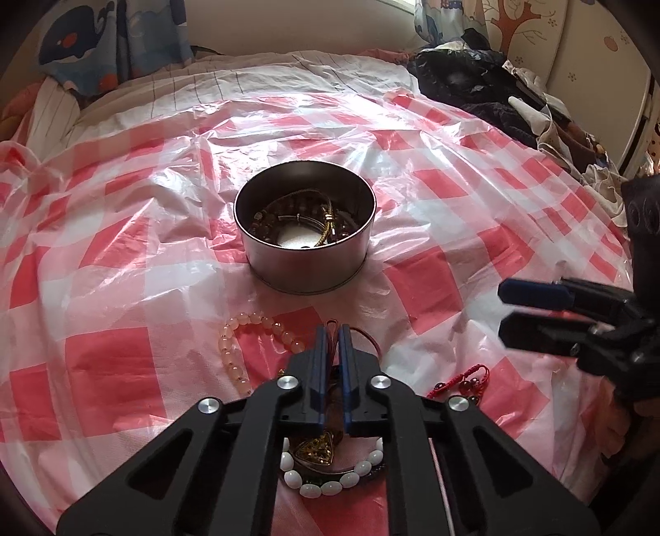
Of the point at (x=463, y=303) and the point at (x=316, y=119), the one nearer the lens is the point at (x=463, y=303).
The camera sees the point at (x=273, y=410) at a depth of 64 mm.
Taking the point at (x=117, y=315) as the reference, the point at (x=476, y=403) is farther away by 22 mm.
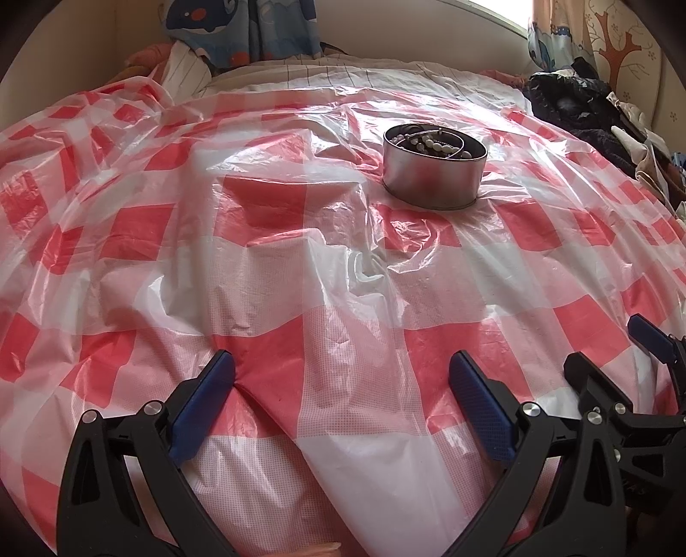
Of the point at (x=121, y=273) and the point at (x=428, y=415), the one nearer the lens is the point at (x=428, y=415).
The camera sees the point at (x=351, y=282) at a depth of 136 mm.
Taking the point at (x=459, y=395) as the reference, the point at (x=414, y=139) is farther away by 131 mm.
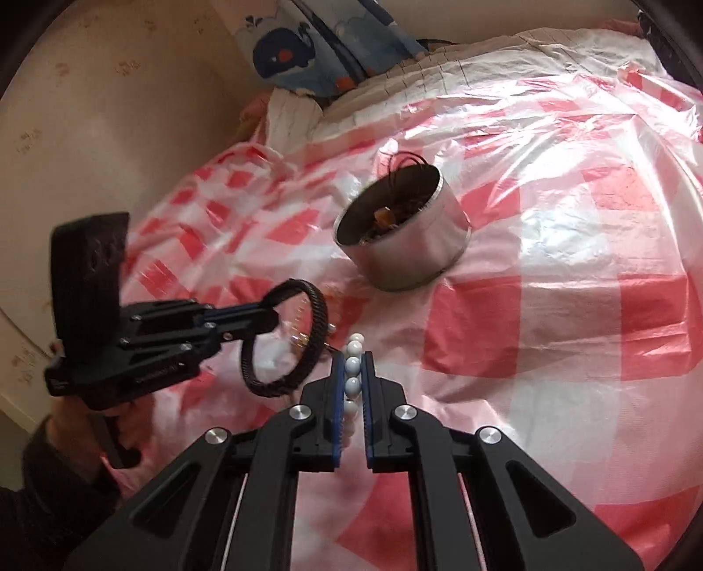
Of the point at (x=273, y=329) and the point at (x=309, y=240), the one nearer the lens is the point at (x=273, y=329).
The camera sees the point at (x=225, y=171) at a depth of 564 mm.
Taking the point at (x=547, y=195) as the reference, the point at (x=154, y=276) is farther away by 226 mm.
